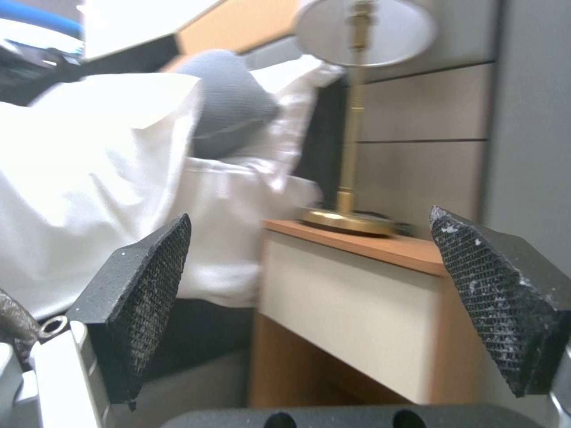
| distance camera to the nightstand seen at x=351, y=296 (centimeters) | 53.3 |
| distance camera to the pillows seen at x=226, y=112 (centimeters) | 64.2 |
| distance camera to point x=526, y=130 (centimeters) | 59.0 |
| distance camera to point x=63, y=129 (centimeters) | 47.8 |
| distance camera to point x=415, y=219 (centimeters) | 75.5 |
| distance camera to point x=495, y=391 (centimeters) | 62.9 |
